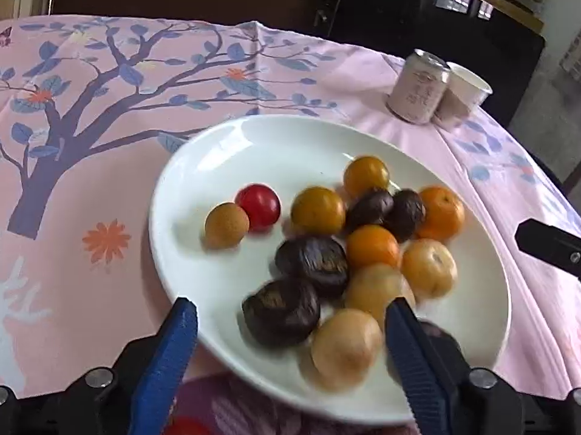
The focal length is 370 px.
### Suppose a detector swapped the horizontal pixel positions of the red fruit seen at [260, 203] and the yellow fruit seen at [428, 266], with x growing rightward. Would the x-value it gives the red fruit seen at [260, 203] be too small or too large?
Options: too large | too small
too large

### Would pushing the yellow fruit seen at [428, 266] to the right, as seen from the camera, move it toward the red fruit seen at [260, 203]?
Options: no | yes
no

